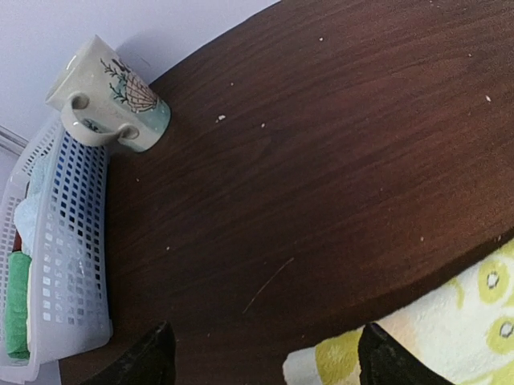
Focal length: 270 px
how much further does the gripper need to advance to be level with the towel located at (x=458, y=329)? 1.3 centimeters
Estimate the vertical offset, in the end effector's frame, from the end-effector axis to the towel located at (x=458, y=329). 2.8 centimeters down
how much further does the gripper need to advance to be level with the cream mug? 18.9 centimeters
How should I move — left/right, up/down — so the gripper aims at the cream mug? 16.5 centimeters to the left and 8.0 centimeters up
